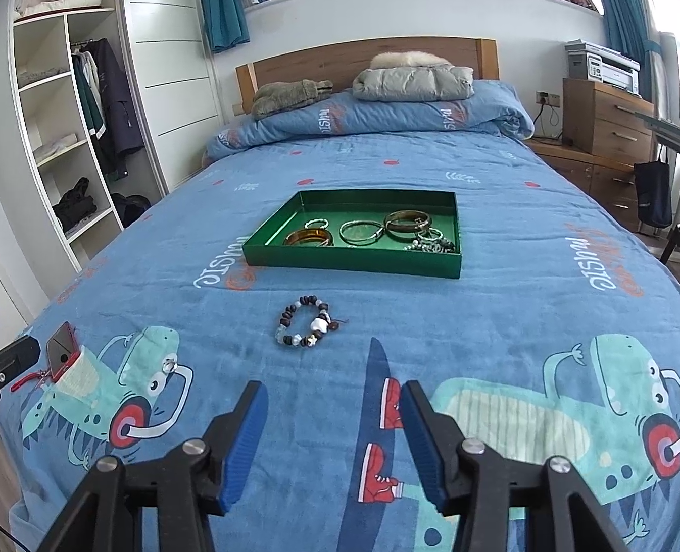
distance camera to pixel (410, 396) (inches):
3.8
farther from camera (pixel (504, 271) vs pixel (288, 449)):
pixel (504, 271)
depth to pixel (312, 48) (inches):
58.1
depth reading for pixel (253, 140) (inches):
53.8
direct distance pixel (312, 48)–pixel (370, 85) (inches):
26.3
